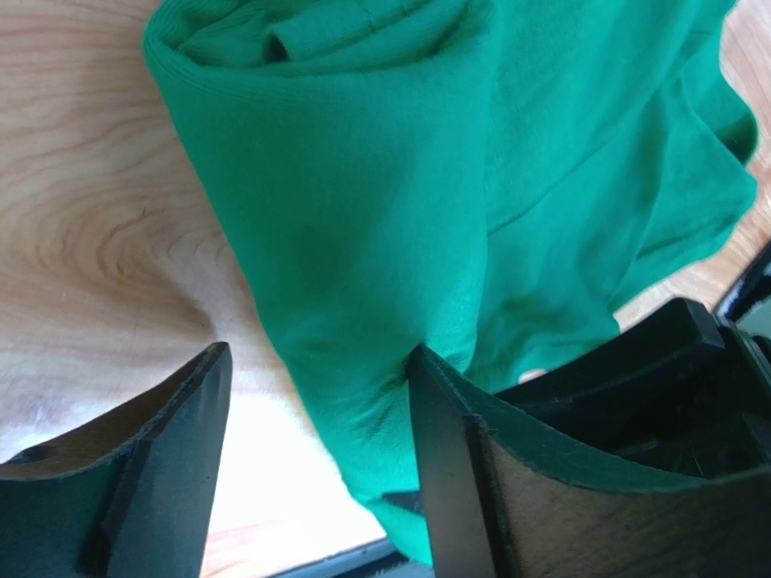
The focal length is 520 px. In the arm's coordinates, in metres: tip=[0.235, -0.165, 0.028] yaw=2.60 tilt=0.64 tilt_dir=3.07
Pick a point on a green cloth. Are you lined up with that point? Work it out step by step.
Green cloth: at (470, 155)
Going straight down, the gripper lands at: (319, 360)
Offset right in the picture ≈ 0.049 m
Offset up in the picture ≈ 0.052 m
Picture right, in the arm's axes = (cos(yaw), sin(yaw)) = (cos(2.60), sin(2.60)) = (-0.857, 0.516)
Picture up, in the arm's axes = (-sin(yaw), cos(yaw)) = (-0.516, -0.857)
Move = offset right · picture right + offset up · picture up = 0.049 · (-0.857, 0.516) + 0.052 · (-0.516, -0.857) = (-0.069, -0.019) m
Target = tip + move = (0.235, -0.165) + (-0.069, -0.019) = (0.166, -0.184) m
Length of the move = √((-0.069)² + (-0.019)²) = 0.072 m
Lined up (within 0.02 m)? 0.072 ≥ 0.02, so no
